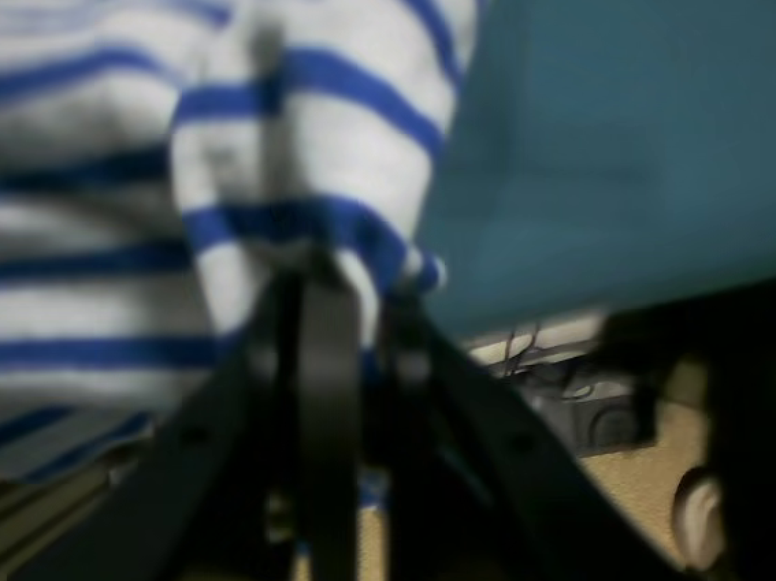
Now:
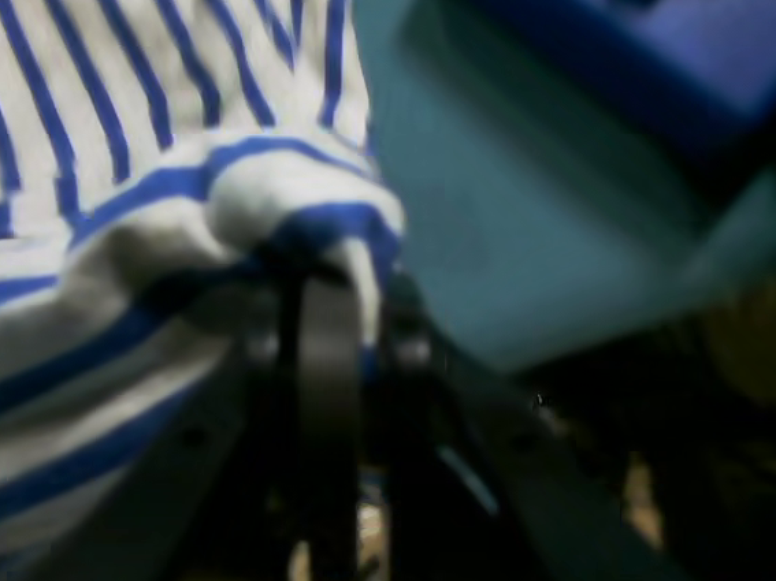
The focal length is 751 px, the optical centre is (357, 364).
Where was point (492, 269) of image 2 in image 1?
[731, 148]
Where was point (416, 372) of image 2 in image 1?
on the gripper
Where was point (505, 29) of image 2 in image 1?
out of view
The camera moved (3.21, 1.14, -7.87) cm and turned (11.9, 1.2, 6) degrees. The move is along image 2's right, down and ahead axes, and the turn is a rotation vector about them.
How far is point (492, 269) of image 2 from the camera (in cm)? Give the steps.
In image 1: (731, 148)
Lens distortion: small
Corrected for the turn = (731, 148) rotated by (-11.9, -1.2, -6) degrees = (681, 276)
Disparity in x = 681 − 492 = 189 px
Pixels from centre = 681 − 357 = 324 px
Depth = (focal length × move right − pixels from centre × move ahead) ÷ disparity = (751 × 3.21 − 324 × (-7.87)) ÷ 189 = (2410.71 − (-2549.88)) ÷ 189 = 4960.59 ÷ 189 = 26.2 cm
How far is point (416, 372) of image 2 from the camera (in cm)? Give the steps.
In image 1: it moves with the camera, so can't triangulate
Depth ≈ 9.6 cm
